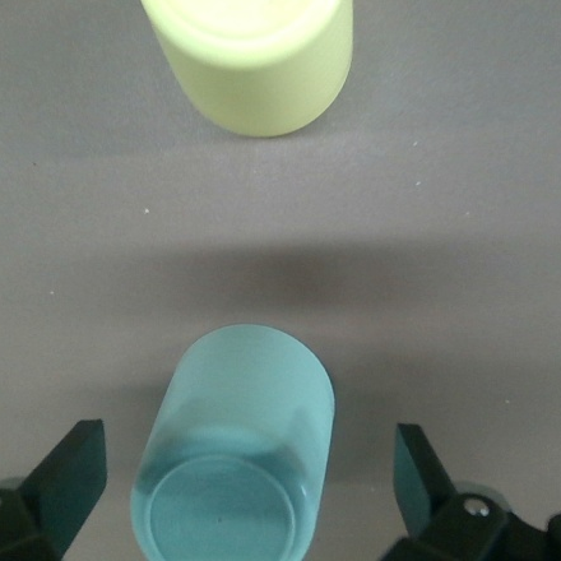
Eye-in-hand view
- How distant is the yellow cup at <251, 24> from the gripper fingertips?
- 125 millimeters
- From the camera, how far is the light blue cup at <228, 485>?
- 139 millimeters
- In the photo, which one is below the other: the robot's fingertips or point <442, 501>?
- Point <442, 501>
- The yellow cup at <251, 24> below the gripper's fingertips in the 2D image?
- No
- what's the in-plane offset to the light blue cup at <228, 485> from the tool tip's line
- Left by 6 millimeters, down by 2 millimeters
